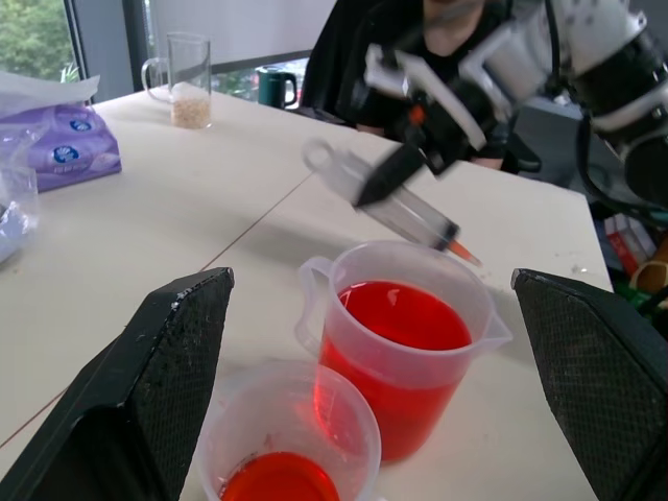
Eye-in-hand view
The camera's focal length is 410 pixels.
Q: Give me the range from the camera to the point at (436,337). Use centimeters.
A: 24.9cm.
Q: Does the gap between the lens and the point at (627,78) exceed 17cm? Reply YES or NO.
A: YES.
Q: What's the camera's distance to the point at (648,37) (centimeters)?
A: 25.5cm.
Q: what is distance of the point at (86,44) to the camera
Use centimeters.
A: 85.5cm.
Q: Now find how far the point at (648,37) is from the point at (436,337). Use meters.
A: 0.231m.
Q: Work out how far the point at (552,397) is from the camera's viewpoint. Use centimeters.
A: 8.1cm.
